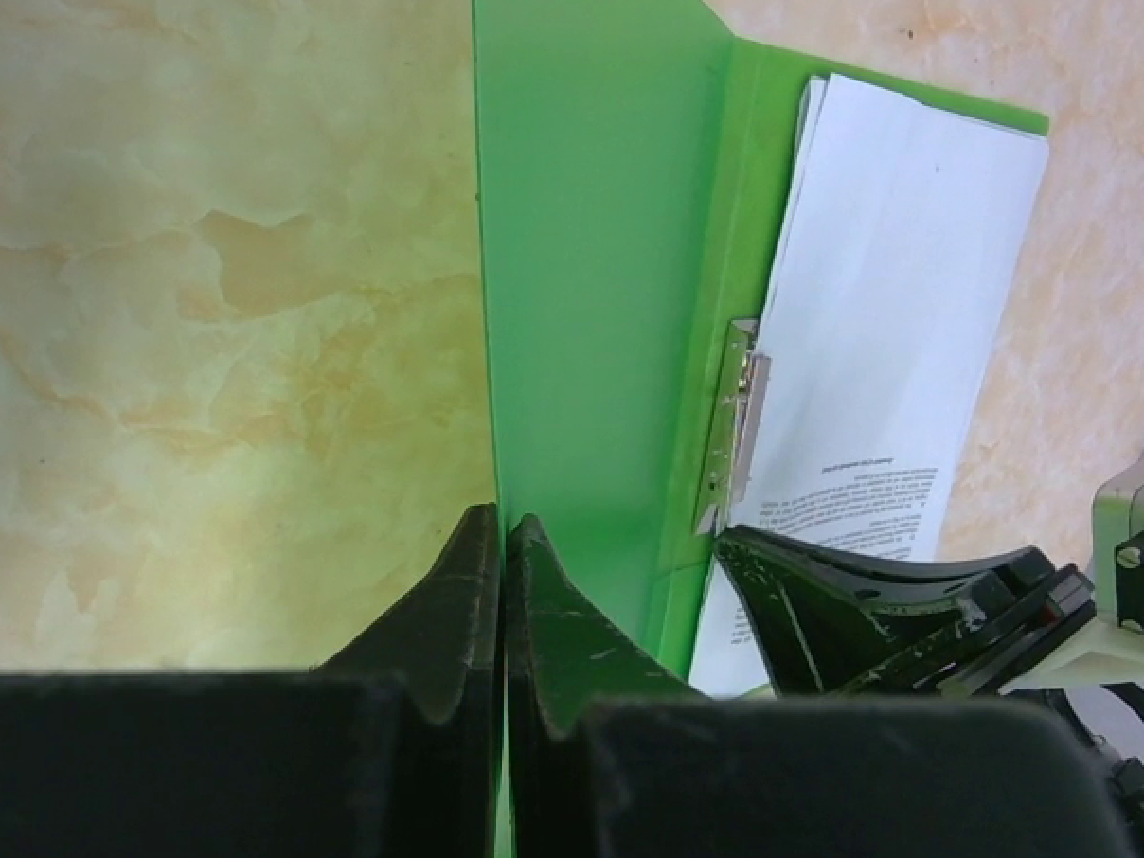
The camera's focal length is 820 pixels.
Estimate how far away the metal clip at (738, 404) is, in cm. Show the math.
Physical size ≈ 9.6 cm
Opposite edges: (716, 532), (753, 321)
Size in the image = √((753 − 716)² + (532 − 321)²) = 214 px
Distance = focal length × physical size ÷ size in the image = 820 × 9.6 ÷ 214 = 36.8 cm
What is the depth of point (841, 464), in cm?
42.6
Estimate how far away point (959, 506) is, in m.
0.527
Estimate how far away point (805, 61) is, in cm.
32.3
